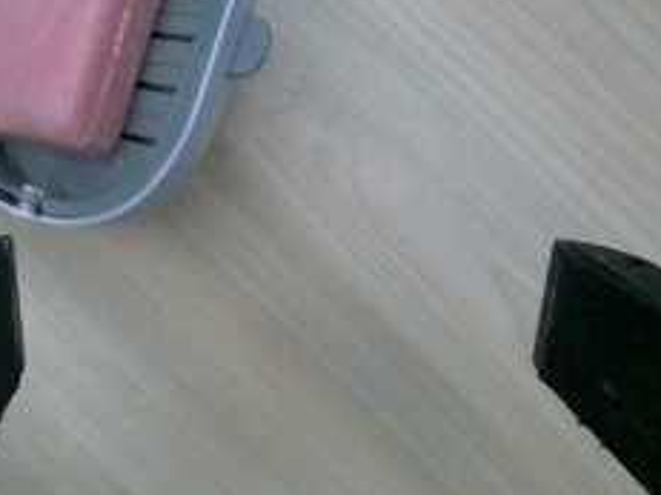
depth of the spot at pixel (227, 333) Somewhere near 0.223 m.
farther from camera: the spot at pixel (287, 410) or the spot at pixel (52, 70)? Looks like the spot at pixel (287, 410).
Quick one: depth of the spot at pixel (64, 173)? Maybe 0.176 m.
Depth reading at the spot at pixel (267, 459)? I'd estimate 0.225 m.
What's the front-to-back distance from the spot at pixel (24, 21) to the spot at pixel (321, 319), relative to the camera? 0.076 m behind.
